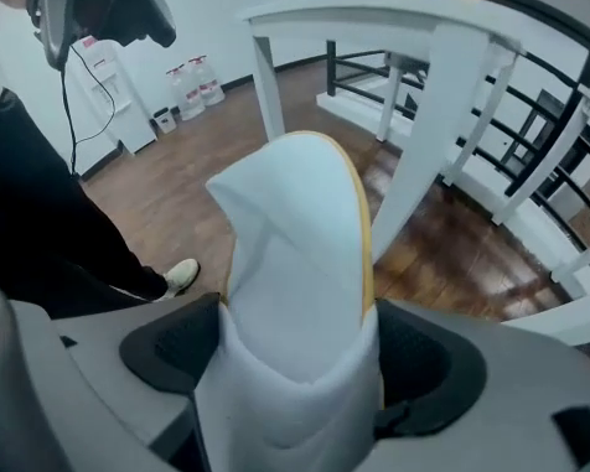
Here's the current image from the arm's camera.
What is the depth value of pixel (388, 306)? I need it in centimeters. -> Roughly 7.9 cm from the viewpoint.
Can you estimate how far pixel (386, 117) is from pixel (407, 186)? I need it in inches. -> About 38.9 in apart.
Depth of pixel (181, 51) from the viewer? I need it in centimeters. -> Its depth is about 124.8 cm.
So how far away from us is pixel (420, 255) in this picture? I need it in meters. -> Its depth is about 0.755 m.
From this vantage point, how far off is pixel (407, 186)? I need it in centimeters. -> Estimated at 28.4 cm.
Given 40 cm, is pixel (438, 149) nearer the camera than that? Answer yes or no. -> Yes
